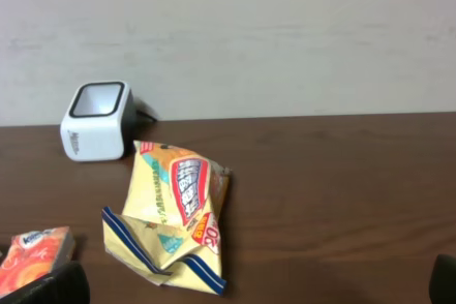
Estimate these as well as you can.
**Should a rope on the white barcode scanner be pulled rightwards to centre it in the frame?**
yes

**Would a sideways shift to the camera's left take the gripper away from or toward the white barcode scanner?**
toward

